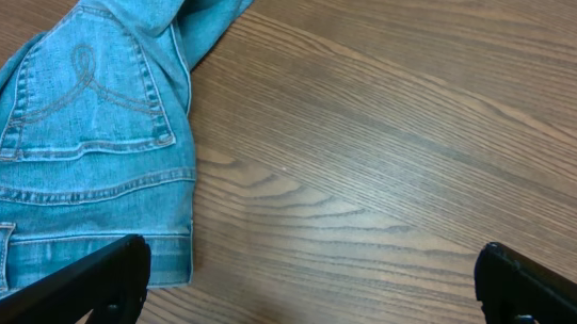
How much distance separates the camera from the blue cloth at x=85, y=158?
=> 291 mm
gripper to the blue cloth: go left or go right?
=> Left
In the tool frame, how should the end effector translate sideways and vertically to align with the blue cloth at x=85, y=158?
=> 194 mm to the left and 75 mm down
